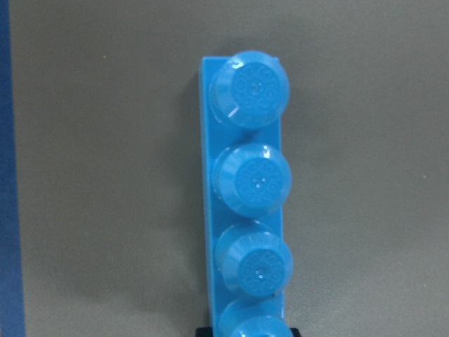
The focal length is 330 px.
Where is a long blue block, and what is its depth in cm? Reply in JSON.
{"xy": [243, 87], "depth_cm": 11.0}
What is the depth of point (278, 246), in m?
0.118
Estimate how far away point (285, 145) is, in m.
0.158
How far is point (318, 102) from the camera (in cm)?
16.0
